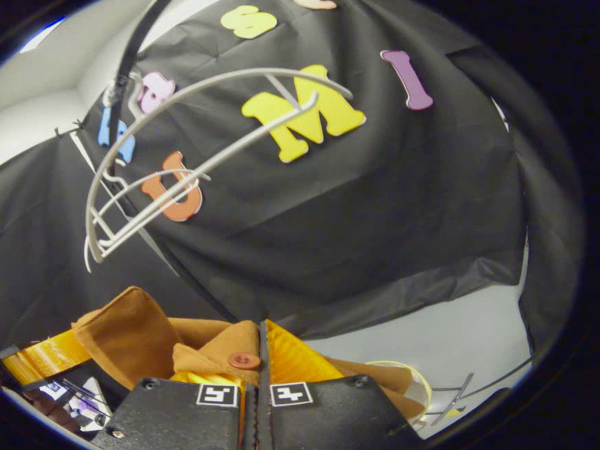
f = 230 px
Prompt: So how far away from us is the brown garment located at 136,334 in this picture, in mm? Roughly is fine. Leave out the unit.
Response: 100

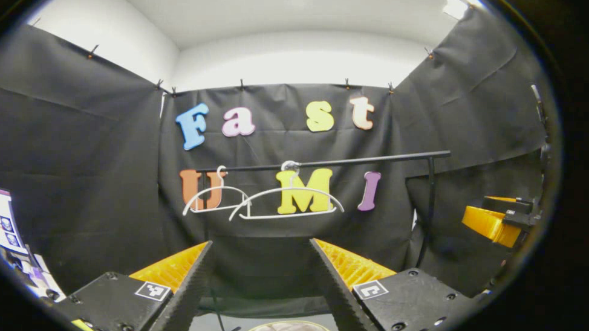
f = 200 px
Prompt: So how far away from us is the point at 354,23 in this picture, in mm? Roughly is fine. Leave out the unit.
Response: 1613

